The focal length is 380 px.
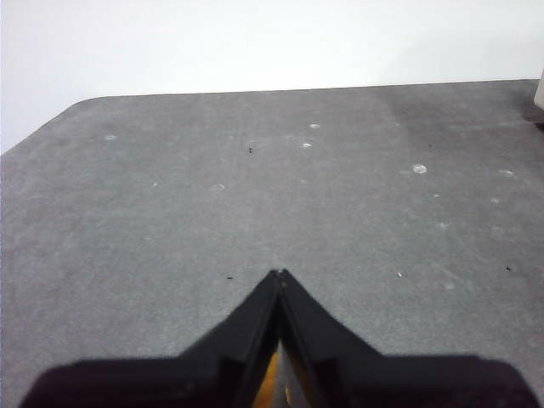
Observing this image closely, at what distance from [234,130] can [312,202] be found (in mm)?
234

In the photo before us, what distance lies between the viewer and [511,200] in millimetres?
385

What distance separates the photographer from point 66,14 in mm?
667

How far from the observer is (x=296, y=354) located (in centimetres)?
9.1

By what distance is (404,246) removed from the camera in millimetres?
334

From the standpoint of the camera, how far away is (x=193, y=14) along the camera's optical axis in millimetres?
673

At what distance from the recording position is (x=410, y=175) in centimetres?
43.8

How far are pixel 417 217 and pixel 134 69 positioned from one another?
0.59m

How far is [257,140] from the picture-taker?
0.54 meters

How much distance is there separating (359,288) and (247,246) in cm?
10.5

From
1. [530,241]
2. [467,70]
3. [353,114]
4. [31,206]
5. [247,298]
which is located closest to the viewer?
[247,298]

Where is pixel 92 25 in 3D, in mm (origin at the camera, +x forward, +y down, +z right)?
(678, -313, -326)

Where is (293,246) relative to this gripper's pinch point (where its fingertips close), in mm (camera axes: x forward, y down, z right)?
(217, 7, 12)

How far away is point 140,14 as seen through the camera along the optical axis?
671 millimetres

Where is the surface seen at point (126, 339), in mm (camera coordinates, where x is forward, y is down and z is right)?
(264, 92, -103)

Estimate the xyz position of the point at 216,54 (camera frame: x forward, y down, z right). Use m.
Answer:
(0.707, -0.274, -0.113)

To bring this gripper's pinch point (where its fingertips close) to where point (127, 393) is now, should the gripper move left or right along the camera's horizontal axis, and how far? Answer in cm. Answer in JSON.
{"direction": "left", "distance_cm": 2.1}

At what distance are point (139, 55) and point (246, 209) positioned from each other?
1.549ft

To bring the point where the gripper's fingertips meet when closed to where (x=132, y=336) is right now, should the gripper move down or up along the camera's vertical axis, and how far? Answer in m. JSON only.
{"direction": "down", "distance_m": 0.061}

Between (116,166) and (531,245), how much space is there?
1.495 feet

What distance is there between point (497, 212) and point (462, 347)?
174 mm

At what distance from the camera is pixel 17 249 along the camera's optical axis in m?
0.35

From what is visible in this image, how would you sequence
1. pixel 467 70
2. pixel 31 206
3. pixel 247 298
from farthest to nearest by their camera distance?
pixel 467 70, pixel 31 206, pixel 247 298

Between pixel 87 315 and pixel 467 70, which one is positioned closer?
pixel 87 315

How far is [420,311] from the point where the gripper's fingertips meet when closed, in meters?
0.18

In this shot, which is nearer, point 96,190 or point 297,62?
point 96,190

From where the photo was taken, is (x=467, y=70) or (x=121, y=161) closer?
(x=121, y=161)
